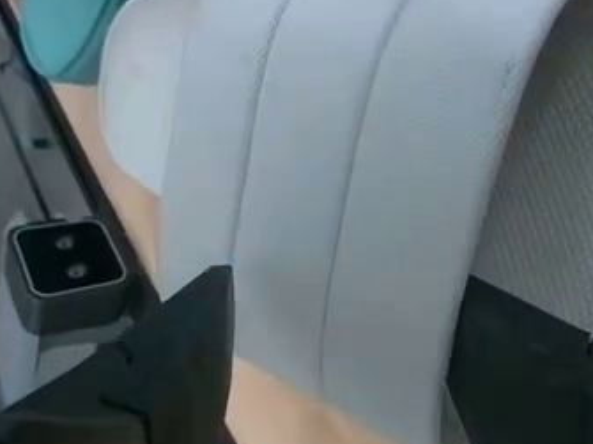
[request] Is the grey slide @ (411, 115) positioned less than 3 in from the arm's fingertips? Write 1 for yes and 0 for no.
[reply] 1
